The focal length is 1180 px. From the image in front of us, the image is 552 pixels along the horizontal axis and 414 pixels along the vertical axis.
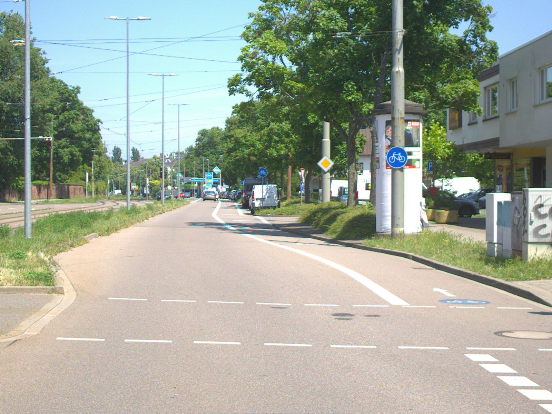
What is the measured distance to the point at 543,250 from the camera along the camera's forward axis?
21694mm

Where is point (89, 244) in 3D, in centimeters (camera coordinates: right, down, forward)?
(-489, 97, 3089)

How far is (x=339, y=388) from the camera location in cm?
962

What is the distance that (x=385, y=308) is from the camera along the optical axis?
16439 millimetres

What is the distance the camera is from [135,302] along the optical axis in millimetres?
16355

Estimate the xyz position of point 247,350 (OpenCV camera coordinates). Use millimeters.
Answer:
(-290, 1429, 11892)

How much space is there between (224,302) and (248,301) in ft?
1.60

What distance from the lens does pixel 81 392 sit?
9244mm

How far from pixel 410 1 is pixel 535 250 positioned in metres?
13.0

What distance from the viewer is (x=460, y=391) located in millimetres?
9757

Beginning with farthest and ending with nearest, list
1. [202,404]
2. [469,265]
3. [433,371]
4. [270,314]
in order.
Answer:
[469,265]
[270,314]
[433,371]
[202,404]

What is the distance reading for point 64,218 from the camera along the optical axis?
38.0 metres

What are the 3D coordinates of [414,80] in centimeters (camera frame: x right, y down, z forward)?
(478, -434, 4084)

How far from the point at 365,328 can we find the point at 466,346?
169 centimetres

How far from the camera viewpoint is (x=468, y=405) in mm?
8981

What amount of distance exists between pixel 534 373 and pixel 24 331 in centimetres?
547

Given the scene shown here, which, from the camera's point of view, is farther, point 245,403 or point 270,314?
point 270,314

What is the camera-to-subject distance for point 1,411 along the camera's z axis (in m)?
8.29

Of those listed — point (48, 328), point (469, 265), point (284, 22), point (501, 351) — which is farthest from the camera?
point (284, 22)

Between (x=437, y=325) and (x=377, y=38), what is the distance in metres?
26.5

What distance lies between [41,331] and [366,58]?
119 ft

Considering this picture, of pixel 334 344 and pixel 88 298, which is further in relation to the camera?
pixel 88 298

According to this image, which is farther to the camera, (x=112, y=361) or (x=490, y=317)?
(x=490, y=317)
